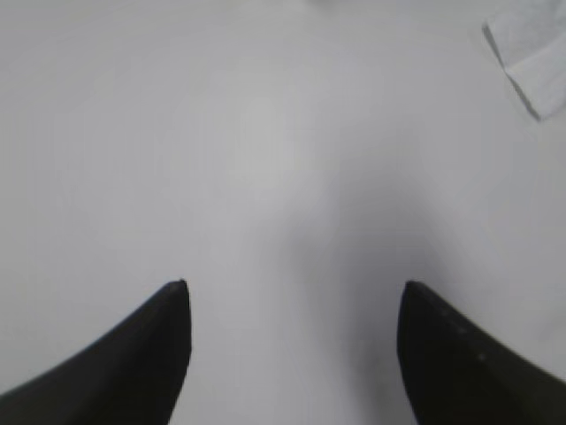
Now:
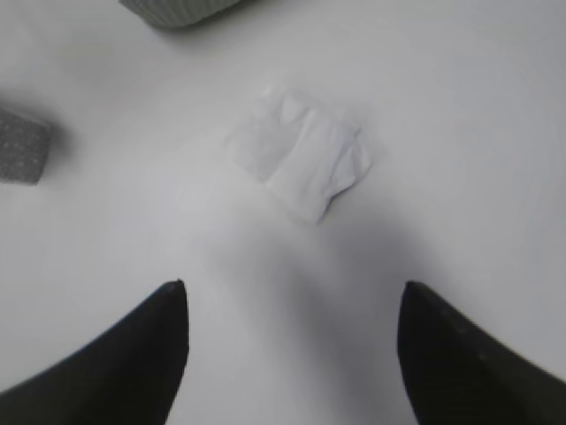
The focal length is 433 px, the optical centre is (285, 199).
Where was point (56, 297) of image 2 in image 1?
[292, 100]
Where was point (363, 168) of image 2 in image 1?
out of view
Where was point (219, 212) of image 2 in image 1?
[457, 80]
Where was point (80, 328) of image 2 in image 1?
[301, 133]
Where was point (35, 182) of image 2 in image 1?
out of view
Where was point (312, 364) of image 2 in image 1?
[484, 244]
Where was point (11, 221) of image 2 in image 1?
[280, 24]
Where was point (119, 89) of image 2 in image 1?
out of view
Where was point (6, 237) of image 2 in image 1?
[271, 36]
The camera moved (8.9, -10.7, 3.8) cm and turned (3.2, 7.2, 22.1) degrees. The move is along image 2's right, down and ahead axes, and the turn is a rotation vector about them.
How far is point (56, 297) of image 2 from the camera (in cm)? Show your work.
Match in image 1: (292, 100)
Lens distortion: small
Corrected for the turn = (292, 100) rotated by (-3.2, -7.2, -22.1) degrees = (206, 139)
Parallax in y = 139 - 297 = -158 px
Pixels from centre = 139 - 199 = -60 px
Depth = (focal length * move down - pixels from centre * move ahead) / parallax = (433 * (-10.7) - (-60) * 3.8) / (-158) = (-4633.1 - (-228)) / (-158) = -4405.1 / (-158) = 27.9 cm
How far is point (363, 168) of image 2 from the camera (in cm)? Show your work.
Match in image 1: out of view, so can't triangulate
Depth by eye ~ 28.1 cm
